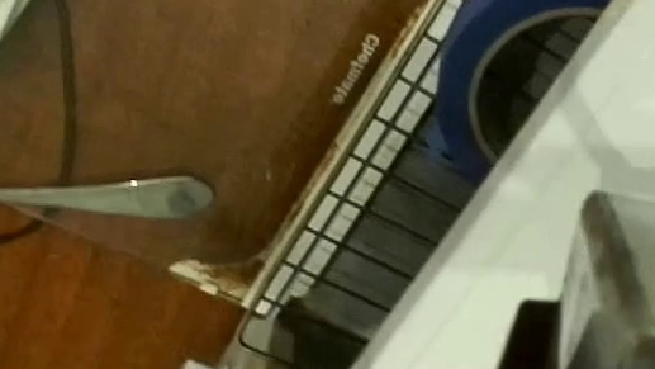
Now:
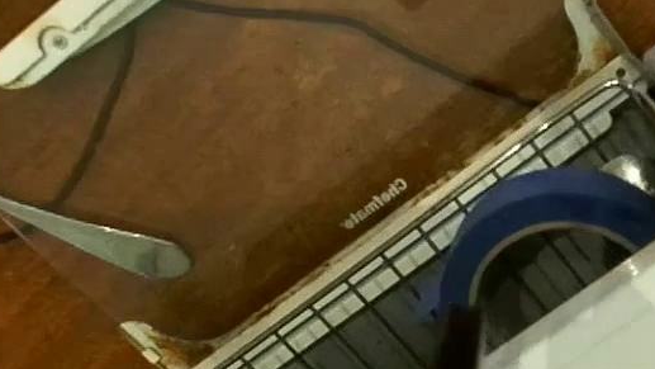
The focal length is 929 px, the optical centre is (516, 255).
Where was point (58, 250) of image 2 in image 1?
[86, 221]
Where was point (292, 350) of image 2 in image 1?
[333, 241]
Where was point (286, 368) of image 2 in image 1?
[336, 259]
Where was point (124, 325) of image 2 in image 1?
[173, 268]
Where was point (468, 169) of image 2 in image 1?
[430, 0]
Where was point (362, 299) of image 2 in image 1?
[379, 169]
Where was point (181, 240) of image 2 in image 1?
[194, 171]
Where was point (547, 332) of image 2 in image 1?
[533, 136]
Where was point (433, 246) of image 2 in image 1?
[426, 92]
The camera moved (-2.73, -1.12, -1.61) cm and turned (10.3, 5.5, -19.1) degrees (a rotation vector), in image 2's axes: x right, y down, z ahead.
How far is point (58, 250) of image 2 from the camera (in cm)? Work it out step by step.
In image 1: (86, 221)
Lens distortion: small
Without the rotation = (86, 221) rotated by (-10.3, -5.5, 19.1) degrees = (-15, 227)
Disparity in x = -15 - 58 = -73 px
Pixels from centre = -15 - 516 = -531 px
Depth = (focal length * move right - pixels from centre * move ahead) / disparity = (929 * (-2.73) - (-531) * (-1.61)) / (-73) = (-2536.17 - 854.91) / (-73) = -3391.08 / (-73) = 46.5 cm
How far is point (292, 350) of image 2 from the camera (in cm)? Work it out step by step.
In image 1: (333, 241)
Lens distortion: small
Without the rotation = (333, 241) rotated by (-10.3, -5.5, 19.1) degrees = (225, 331)
Disparity in x = 225 - 292 = -67 px
Pixels from centre = 225 - 516 = -291 px
Depth = (focal length * move right - pixels from centre * move ahead) / disparity = (929 * (-2.73) - (-291) * (-1.61)) / (-67) = (-2536.17 - 468.51) / (-67) = -3004.68 / (-67) = 44.8 cm
